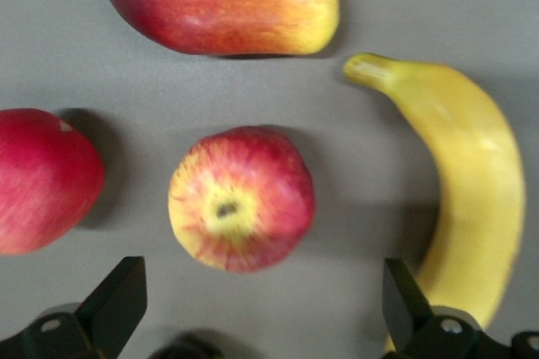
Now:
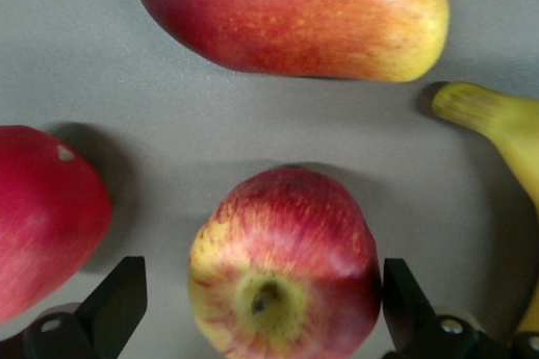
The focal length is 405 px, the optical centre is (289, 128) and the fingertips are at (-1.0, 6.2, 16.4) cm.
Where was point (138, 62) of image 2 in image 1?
[120, 57]
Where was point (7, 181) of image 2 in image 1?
[23, 142]
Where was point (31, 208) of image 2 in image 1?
[40, 161]
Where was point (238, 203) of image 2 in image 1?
[204, 140]
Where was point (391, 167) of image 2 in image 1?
[321, 123]
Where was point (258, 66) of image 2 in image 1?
[199, 47]
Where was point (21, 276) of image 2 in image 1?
[35, 211]
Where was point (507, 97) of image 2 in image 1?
[394, 60]
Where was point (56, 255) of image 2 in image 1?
[60, 198]
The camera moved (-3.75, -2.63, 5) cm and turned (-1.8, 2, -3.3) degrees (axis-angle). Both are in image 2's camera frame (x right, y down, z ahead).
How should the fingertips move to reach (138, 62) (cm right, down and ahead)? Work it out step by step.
Match in image 1: (120, 57)
Lens distortion: small
With the camera's turn undone = (120, 57) rotated by (1.8, -2, 3.3) degrees = (107, 32)
Parallax in x = 107 - 138 = -31 px
Pixels from centre = 107 - 289 = -182 px
Depth = (focal length × move right - pixels from centre × move ahead) / parallax = (405 × (-3.75) - (-182) × 5) / (-31) = (-1518.75 - (-910)) / (-31) = -608.75 / (-31) = 19.6 cm
Right of the camera = (x - centre x) × depth / focal length = (138 - 289) × 19.6 / 405 = -7.3 cm
Down from the camera = (y - centre y) × depth / focal length = (62 - 128) × 19.6 / 405 = -3.2 cm
Offset = (right, down, depth) - fingertips = (-7.3, -3.2, 19.6) - (-1.0, 6.2, 16.4) = (-6.3, -9.4, 3.2) cm
Between the fingers? no
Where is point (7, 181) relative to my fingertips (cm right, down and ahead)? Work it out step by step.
Match in image 1: (23, 142)
Lens distortion: small
With the camera's turn undone = (23, 142) rotated by (1.8, -2, 3.3) degrees = (2, 113)
Parallax in y = 113 - 181 = -68 px
Pixels from centre = 113 - 128 = -15 px
Depth = (focal length × move down - pixels from centre × move ahead) / parallax = (405 × (-2.63) - (-15) × 5) / (-68) = (-1065.15 - (-75)) / (-68) = -990.15 / (-68) = 14.6 cm
Right of the camera = (x - centre x) × depth / focal length = (7 - 289) × 14.6 / 405 = -10.2 cm
Down from the camera = (y - centre y) × depth / focal length = (181 - 128) × 14.6 / 405 = 1.9 cm
Offset = (right, down, depth) - fingertips = (-10.2, 1.9, 14.6) - (-1.0, 6.2, 16.4) = (-9.2, -4.3, -1.8) cm
Between the fingers? no
